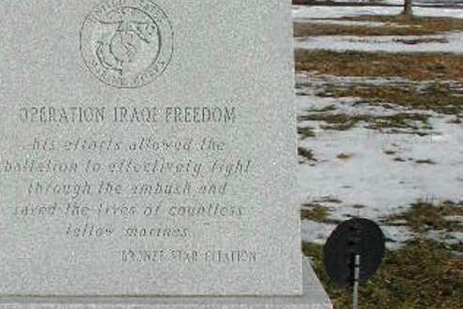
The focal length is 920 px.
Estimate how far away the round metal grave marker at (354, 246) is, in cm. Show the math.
Edges: (351, 218), (351, 285)
True size parallel to the image plane ~ 27.9 cm
Size in the image = 285 - 218 = 67 px
Distance = focal length * true size / size in the image = 920 * 27.9 / 67 = 383.1 cm
